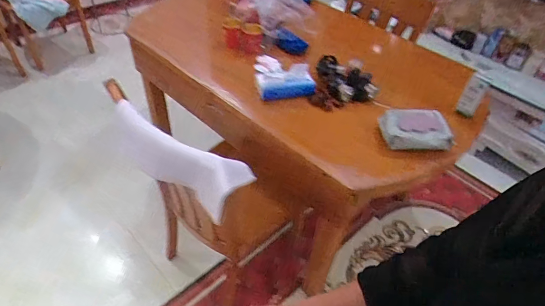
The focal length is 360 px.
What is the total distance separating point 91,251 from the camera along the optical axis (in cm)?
140.4

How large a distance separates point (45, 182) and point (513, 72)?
7.148 ft

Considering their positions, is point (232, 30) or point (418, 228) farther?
point (418, 228)

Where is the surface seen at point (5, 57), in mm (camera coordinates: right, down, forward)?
(-1548, -554, 2103)

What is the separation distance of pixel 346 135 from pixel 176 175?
1.754 feet

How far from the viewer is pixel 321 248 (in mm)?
1525

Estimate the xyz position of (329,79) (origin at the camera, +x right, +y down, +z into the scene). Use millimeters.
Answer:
(176, -227, 1122)

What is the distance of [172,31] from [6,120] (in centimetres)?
125.4

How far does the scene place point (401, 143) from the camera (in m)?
0.975

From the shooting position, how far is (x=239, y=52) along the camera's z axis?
127.6 cm

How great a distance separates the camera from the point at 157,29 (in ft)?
4.343

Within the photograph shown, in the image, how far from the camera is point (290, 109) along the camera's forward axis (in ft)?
3.496

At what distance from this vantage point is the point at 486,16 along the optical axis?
1.648m

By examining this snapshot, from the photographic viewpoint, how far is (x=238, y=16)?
1.255m

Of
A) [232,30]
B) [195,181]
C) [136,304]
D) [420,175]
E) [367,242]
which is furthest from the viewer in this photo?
[367,242]

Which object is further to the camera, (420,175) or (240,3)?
(240,3)

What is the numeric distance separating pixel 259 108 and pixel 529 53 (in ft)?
4.571

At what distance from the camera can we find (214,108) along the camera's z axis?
117.9cm

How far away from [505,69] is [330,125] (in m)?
1.107

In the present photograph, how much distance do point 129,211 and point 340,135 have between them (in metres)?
0.941

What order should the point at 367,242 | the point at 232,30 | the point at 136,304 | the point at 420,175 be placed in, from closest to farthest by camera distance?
1. the point at 420,175
2. the point at 232,30
3. the point at 136,304
4. the point at 367,242

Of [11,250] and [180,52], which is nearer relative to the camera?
[180,52]

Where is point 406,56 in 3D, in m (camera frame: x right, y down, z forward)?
(0.540, -0.389, 1.455)
